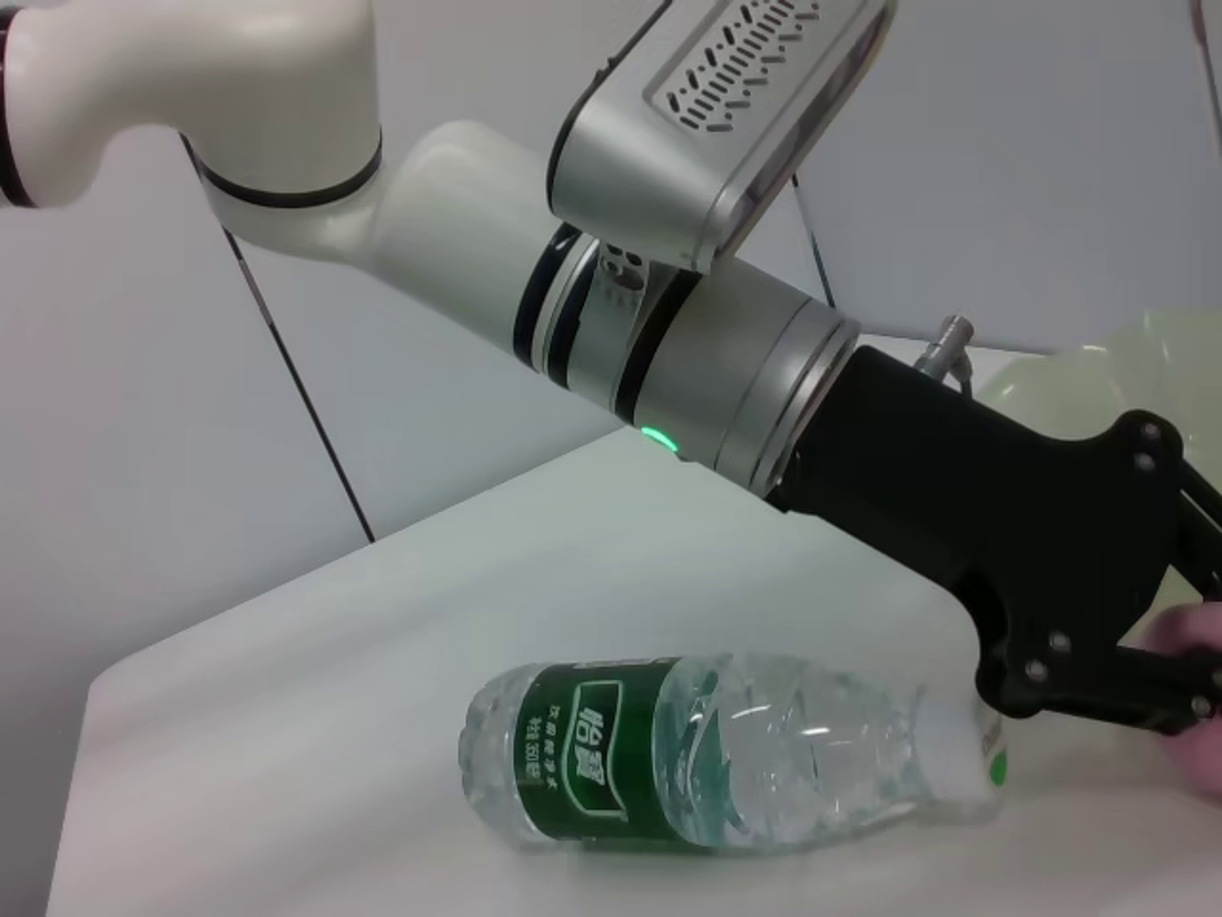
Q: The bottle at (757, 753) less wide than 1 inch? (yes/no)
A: no
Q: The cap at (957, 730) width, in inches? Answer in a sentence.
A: The cap at (957, 730) is approximately 1.0 inches in width.
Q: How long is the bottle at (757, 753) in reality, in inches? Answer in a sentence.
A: At full length, the bottle at (757, 753) measures close to 7.1 inches.
